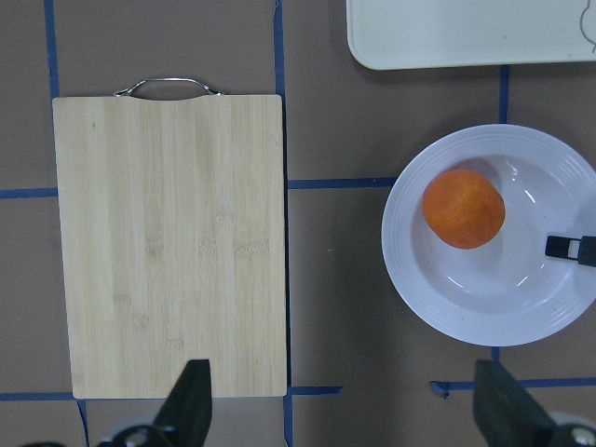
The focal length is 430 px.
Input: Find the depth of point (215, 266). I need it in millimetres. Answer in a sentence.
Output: I'd say 478 millimetres.
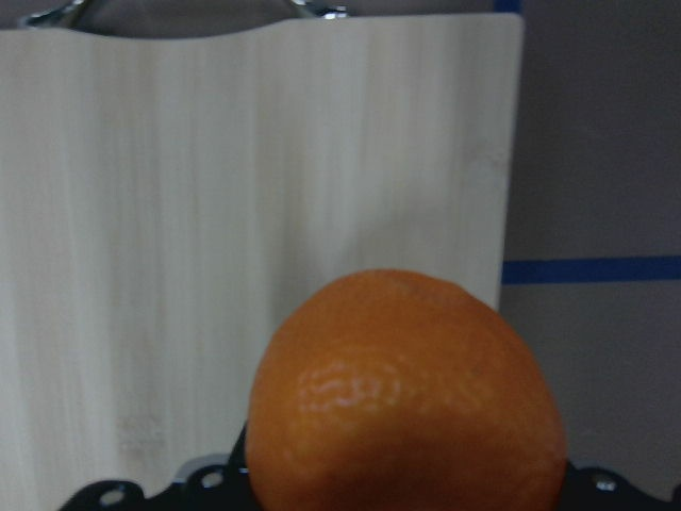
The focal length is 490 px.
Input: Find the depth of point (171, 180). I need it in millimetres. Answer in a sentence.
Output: I'd say 190 millimetres.
